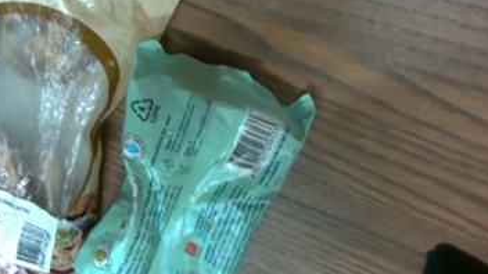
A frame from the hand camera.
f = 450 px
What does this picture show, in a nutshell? It shows a mint-green packet and a partly see-through tan package lying side by side on a brown wooden surface.
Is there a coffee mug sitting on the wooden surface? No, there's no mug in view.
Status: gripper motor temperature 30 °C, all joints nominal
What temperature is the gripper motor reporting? 30 °C
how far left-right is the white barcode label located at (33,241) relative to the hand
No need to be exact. 9 cm to the left
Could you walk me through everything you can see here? A mint-green plastic packet with printed text and a barcode lies on a brown wood-grain surface. To its left is a tan and clear package with a white barcode label near the bottom. A dark, blurry object pokes in at the lower right corner.
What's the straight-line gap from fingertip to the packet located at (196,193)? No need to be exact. 10 cm
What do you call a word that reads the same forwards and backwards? It's called a palindrome.
